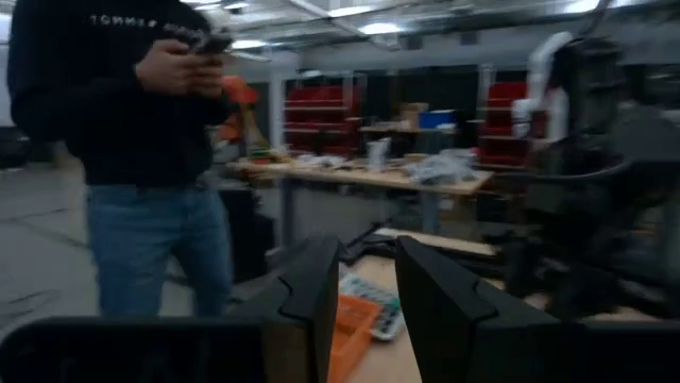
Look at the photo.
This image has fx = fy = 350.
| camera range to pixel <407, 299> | 93 millimeters. |
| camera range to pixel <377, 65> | 4662 millimeters. |
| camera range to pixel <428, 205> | 2446 millimeters. |
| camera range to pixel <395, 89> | 4385 millimeters. |
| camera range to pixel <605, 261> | 318 millimeters. |
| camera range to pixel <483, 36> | 4223 millimeters. |
